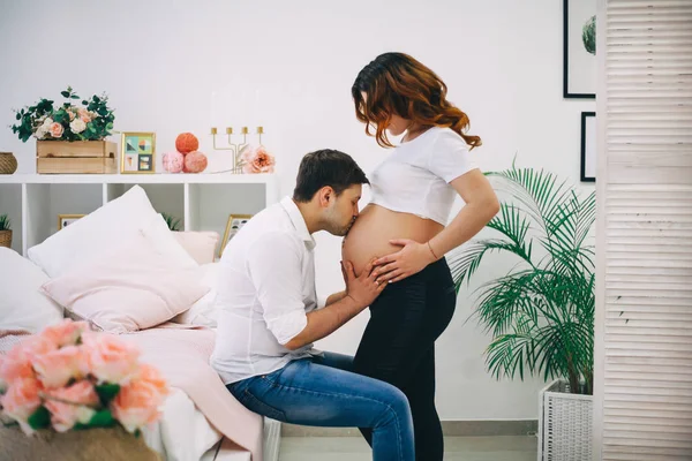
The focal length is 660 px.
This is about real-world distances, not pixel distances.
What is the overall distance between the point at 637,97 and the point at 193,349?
1528mm

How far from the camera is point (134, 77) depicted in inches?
126

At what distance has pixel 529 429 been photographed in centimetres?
326

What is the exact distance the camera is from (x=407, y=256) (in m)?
1.80

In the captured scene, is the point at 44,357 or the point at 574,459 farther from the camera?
the point at 574,459

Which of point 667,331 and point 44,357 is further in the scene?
point 667,331

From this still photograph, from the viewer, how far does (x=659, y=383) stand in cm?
195

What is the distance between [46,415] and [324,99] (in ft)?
7.82

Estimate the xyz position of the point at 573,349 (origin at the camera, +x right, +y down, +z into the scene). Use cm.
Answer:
(91, 48, 264)

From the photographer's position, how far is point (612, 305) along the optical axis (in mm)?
1957

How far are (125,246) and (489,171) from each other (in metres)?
1.72

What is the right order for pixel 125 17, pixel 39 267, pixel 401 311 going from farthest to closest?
1. pixel 125 17
2. pixel 39 267
3. pixel 401 311

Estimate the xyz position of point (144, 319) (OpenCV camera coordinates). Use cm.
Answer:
(-72, 32, 238)

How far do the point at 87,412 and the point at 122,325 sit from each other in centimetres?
134

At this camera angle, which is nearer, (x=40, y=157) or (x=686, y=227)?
(x=686, y=227)

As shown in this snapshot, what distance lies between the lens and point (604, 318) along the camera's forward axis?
1961 mm

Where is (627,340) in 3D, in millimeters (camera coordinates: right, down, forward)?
(833, 325, 1957)

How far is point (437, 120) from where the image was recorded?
1.88 metres

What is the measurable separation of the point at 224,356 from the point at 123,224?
1.16 m

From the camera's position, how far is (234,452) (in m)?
1.71

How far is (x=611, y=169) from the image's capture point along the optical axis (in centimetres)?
195

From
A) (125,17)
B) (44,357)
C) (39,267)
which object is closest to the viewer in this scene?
(44,357)

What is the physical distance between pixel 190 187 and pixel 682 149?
2.01 m
